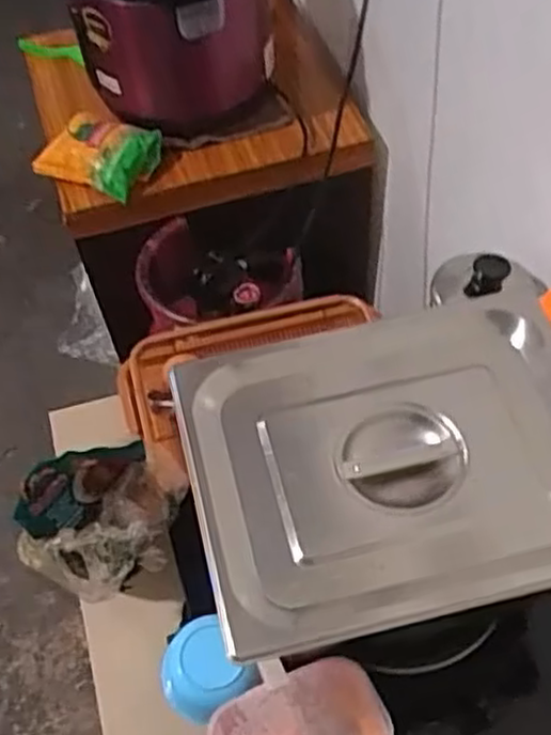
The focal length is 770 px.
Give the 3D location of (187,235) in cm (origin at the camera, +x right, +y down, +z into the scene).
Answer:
(-13.2, -19.4, 121.9)

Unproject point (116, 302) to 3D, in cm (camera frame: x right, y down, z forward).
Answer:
(-28.1, -10.9, 141.6)

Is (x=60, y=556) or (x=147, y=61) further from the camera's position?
(x=147, y=61)

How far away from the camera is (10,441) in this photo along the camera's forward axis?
1.72 m

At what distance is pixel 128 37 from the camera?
3.922 feet

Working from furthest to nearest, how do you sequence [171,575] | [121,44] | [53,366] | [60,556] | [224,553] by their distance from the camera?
[53,366], [121,44], [171,575], [60,556], [224,553]

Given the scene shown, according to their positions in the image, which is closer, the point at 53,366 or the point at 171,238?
the point at 171,238

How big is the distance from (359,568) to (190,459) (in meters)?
0.15

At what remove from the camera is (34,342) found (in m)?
1.85

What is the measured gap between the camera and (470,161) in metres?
1.14

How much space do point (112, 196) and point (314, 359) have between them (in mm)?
714

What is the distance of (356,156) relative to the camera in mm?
1329

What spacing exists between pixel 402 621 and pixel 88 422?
1.816 feet

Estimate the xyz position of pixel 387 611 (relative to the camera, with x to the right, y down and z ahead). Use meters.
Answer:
(0.078, 0.171, 0.519)

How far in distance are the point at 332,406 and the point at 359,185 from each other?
0.79 m

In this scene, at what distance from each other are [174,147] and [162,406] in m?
0.56

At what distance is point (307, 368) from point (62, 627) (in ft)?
3.20

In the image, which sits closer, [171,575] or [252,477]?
[252,477]

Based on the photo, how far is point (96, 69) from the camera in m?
1.29

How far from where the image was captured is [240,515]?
575mm

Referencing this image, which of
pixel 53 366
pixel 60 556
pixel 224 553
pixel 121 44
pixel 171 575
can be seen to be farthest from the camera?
pixel 53 366

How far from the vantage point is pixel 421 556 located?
1.817 ft

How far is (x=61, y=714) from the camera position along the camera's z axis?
1308 mm
